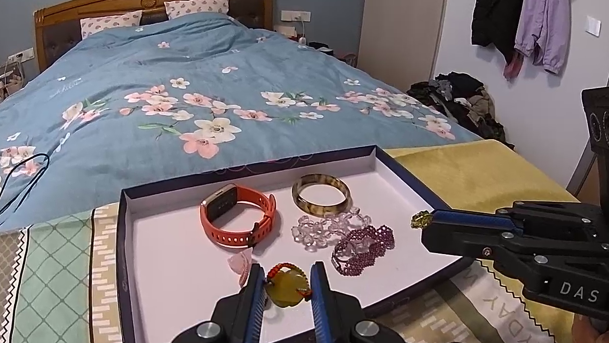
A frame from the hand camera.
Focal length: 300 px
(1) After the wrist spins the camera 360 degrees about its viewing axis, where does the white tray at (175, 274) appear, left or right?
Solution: left
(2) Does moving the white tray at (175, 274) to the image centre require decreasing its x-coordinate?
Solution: no
